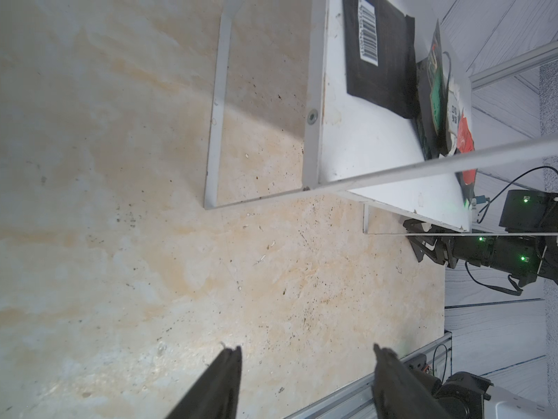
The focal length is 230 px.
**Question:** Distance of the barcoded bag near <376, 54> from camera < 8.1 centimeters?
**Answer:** no

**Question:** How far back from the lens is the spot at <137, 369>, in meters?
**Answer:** 0.206 meters

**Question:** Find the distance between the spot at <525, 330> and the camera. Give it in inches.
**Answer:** 20.9 inches

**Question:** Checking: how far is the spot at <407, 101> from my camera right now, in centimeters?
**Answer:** 17.5 centimeters

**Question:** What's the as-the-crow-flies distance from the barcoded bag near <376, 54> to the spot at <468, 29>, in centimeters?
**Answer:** 67.3 centimeters

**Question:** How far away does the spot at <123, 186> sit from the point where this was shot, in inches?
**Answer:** 8.3 inches

